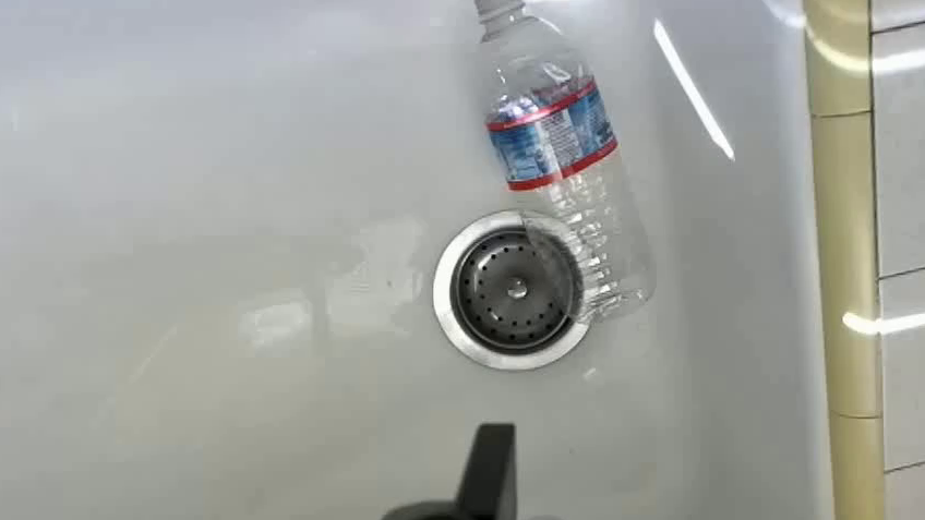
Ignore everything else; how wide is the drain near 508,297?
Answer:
roughly 87 mm
